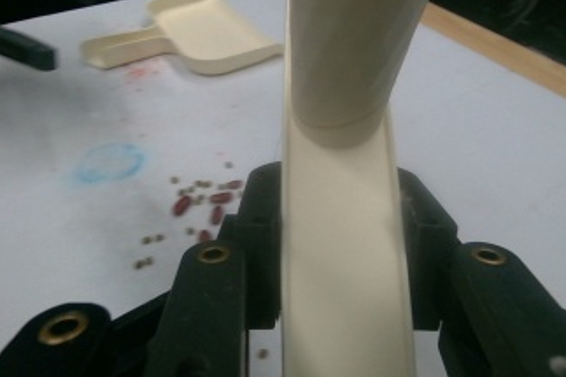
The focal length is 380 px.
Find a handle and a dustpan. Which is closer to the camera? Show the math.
Handle: pixel (109, 51), depth ≈ 37.8 cm
Dustpan: pixel (200, 30), depth ≈ 44.5 cm
Comparison: 37.8 < 44.5
Closer: handle
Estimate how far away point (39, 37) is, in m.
0.428
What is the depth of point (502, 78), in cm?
39.3
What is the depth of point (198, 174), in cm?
29.2
